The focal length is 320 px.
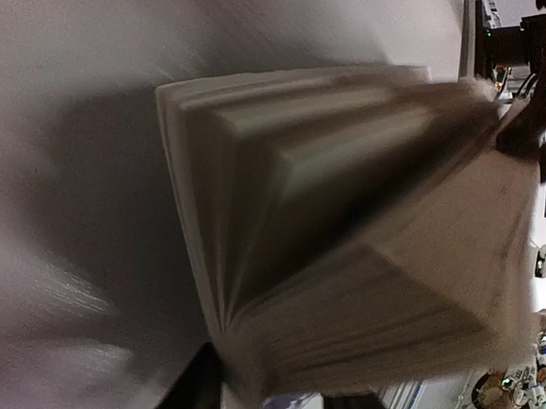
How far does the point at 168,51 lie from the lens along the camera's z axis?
9.4 cm

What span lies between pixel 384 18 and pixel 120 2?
176 millimetres

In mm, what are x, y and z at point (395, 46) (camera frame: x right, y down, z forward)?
(87, -111, 197)

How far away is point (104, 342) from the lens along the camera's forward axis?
8.8cm

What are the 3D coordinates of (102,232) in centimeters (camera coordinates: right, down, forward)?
(-5.1, 0.9, 8.7)

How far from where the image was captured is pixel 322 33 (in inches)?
5.65

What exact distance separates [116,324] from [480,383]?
103.6cm

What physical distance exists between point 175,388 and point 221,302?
0.026 metres

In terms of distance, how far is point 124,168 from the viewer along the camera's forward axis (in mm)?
90

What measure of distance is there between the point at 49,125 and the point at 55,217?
1.02 inches

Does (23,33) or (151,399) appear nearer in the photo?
(23,33)

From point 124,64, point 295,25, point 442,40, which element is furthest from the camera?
point 442,40

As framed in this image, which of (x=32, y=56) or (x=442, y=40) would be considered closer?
(x=32, y=56)

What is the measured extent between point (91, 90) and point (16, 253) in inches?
2.04

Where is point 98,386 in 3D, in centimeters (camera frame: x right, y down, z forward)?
(-5.9, 6.3, 8.6)

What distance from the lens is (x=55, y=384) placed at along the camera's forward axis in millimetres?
76

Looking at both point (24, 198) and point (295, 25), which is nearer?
point (24, 198)

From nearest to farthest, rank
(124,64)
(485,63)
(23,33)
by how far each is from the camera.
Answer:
(23,33) < (124,64) < (485,63)

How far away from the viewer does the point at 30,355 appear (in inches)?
2.81

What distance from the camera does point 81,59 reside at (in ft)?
0.249

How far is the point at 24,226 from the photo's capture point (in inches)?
2.78

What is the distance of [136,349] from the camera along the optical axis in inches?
3.79

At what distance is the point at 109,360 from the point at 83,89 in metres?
0.087
